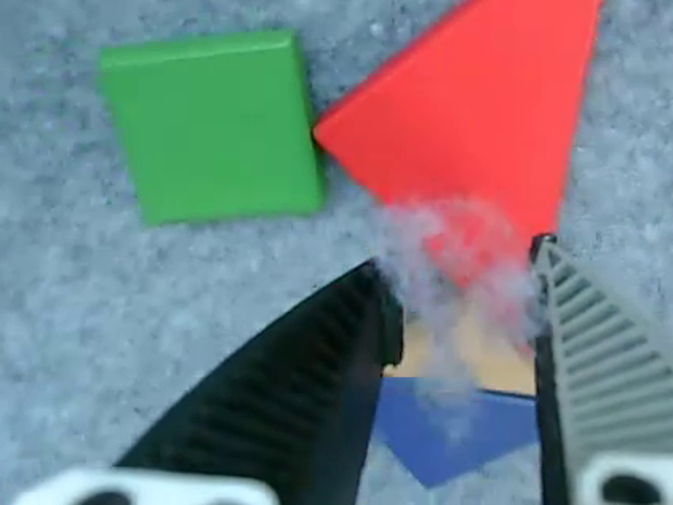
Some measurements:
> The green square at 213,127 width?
1.4 inches
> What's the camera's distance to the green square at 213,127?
5.2 inches
